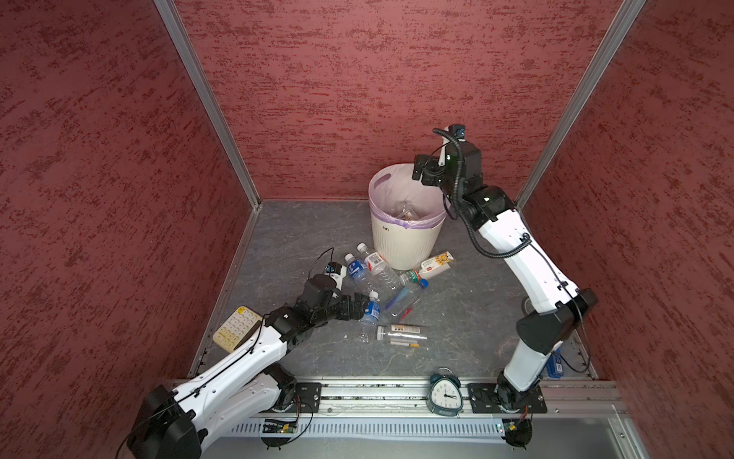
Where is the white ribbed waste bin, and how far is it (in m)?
(408, 249), 0.902 m
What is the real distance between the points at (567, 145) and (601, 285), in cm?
48.5
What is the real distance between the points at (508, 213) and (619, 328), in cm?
58.4
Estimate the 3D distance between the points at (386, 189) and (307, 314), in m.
0.538
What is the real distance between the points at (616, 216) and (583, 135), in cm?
29.8
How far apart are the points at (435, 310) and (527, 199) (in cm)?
68.4
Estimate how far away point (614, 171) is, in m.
0.781
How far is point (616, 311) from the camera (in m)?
0.776
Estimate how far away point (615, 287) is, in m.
0.778
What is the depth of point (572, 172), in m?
0.948
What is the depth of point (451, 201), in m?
0.586
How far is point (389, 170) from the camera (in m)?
0.934
